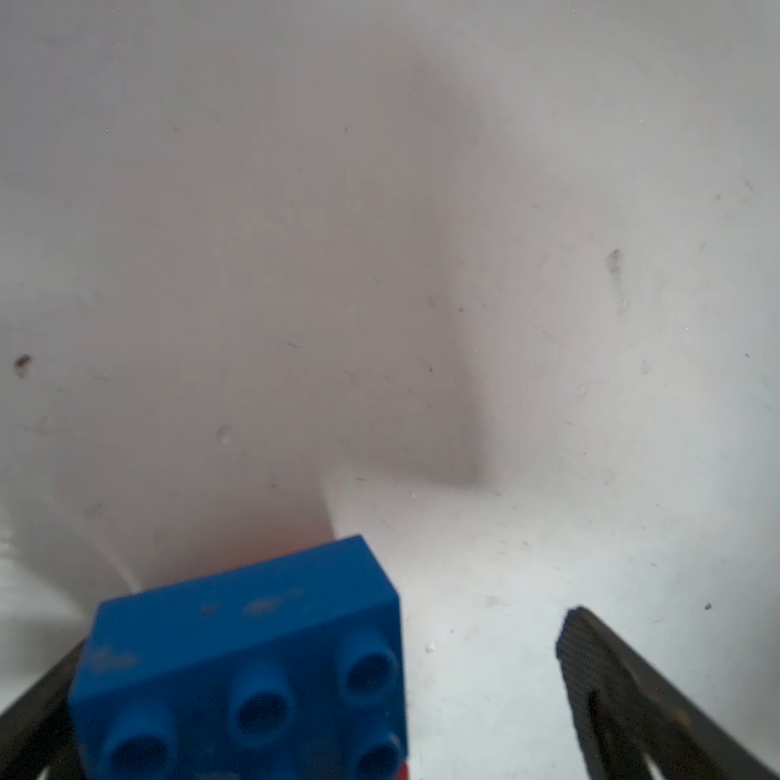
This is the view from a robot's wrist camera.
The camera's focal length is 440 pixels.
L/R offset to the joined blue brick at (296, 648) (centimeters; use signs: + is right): -0.8
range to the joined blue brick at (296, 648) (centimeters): 6.9
